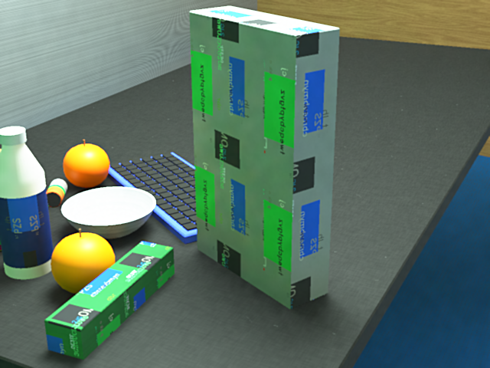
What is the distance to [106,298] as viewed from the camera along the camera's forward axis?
766 millimetres

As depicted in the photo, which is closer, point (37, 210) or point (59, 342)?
point (59, 342)

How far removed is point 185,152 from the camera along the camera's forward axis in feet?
4.245

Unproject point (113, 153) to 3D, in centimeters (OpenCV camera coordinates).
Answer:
(-23.5, -5.4, 128.8)

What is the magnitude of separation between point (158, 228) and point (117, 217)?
0.219ft

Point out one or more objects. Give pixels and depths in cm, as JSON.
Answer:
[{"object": "battery", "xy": [56, 192], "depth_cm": 106.4}, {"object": "box", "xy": [265, 147], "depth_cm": 77.6}]

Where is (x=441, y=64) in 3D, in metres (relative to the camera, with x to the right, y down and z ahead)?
(0.523, -0.319, 1.919)

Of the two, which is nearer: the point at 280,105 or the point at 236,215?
the point at 280,105

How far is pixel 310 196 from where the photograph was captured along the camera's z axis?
30.50 inches

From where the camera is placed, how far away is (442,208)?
1092mm

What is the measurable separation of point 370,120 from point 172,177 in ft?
1.659

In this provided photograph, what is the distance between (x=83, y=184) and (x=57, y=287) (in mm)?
289

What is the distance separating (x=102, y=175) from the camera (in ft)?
3.696

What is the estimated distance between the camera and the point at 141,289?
0.815 m

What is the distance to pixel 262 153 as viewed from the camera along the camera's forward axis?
78.2 cm

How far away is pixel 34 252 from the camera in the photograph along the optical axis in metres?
0.869

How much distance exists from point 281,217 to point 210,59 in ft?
0.646

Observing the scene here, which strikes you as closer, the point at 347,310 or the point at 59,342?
the point at 59,342
